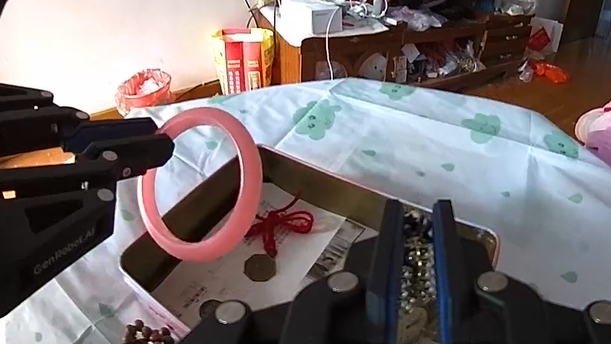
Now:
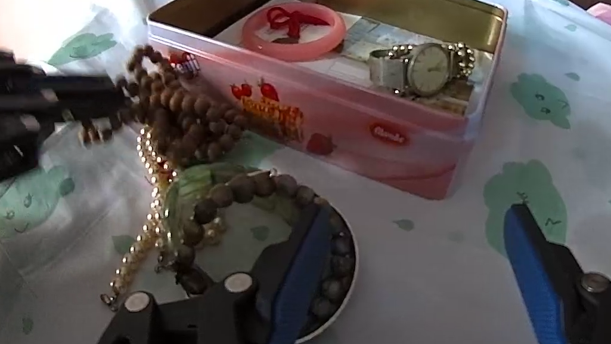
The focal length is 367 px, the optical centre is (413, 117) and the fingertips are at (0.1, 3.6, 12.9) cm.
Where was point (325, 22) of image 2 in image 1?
[303, 230]
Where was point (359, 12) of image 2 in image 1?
[343, 212]
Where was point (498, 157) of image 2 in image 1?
out of view
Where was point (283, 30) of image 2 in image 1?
[259, 240]
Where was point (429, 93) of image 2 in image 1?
[408, 342]
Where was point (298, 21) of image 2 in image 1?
[274, 224]
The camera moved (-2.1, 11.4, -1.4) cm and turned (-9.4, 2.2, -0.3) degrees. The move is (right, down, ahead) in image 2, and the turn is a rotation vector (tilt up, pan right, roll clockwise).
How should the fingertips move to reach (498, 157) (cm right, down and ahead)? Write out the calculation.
In image 1: out of view, so can't triangulate
Depth ~ 19.2 cm
Right of the camera ~ 4.6 cm
Down from the camera ~ 2.2 cm
From the fingertips = (right, down, depth) - fingertips = (4.6, 2.2, 19.2) - (0.1, 3.6, 12.9) = (4.5, -1.4, 6.3) cm
Would the fingertips close on that exact spot? no
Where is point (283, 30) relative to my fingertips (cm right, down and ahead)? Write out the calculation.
In image 1: (259, 240)
Lens distortion: too large to triangulate
Depth ~ 25.9 cm
Right of the camera ~ -9.8 cm
Down from the camera ~ -6.5 cm
From the fingertips = (right, down, depth) - fingertips = (-9.8, -6.5, 25.9) - (0.1, 3.6, 12.9) = (-9.9, -10.1, 13.0) cm
Would the fingertips close on that exact spot? no
